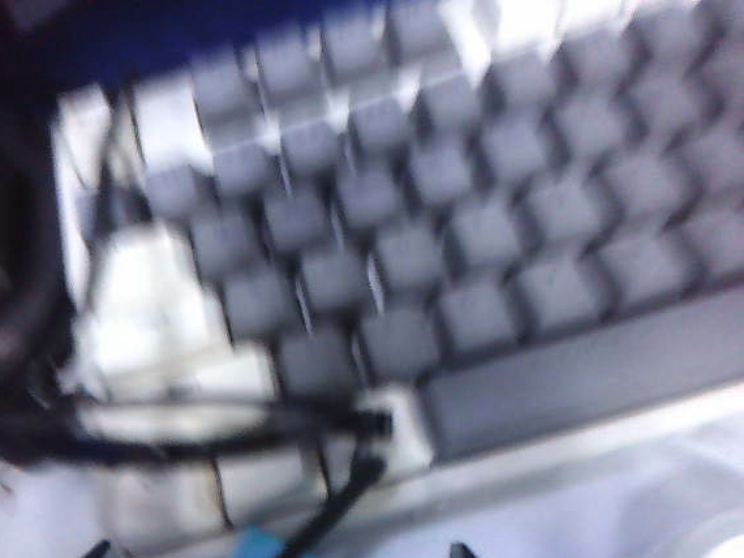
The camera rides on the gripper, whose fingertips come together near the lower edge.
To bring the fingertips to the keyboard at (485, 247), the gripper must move 0.043 meters right, 0.027 meters up and 0.063 meters forward.
